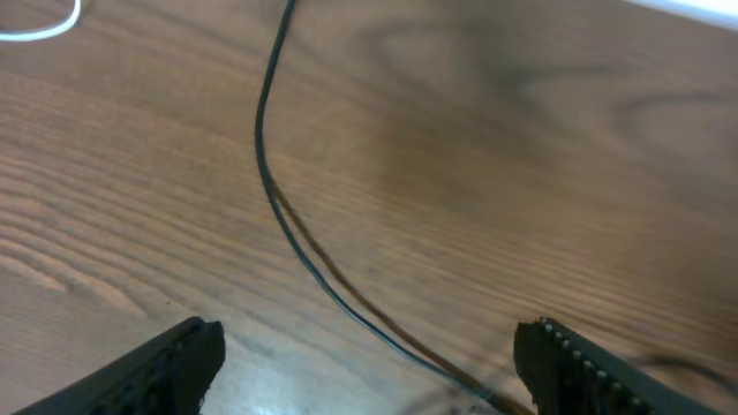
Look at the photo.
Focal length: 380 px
Prompt: Distance of the point at (581, 219) from the lens? Answer in a sentence.
Response: It's about 0.274 metres away.

Prompt: So how far away from us is the point at (355, 190) in this picture? Answer in a sentence.
Response: I'd estimate 0.276 metres.

Prompt: Distance of the point at (30, 159) from the lens? Tell me briefly.
Response: 0.278 metres or so.

Prompt: The point at (270, 264) is how far from the camera? Tell me briefly.
Response: Depth: 0.268 metres.

Prompt: In this picture, how far from the camera is the point at (319, 134)? Tell me briefly.
Response: About 0.282 metres.

Prompt: What is the direct line distance between the point at (319, 134) and the point at (30, 159)? Tell me briefly.
Response: approx 0.218 metres

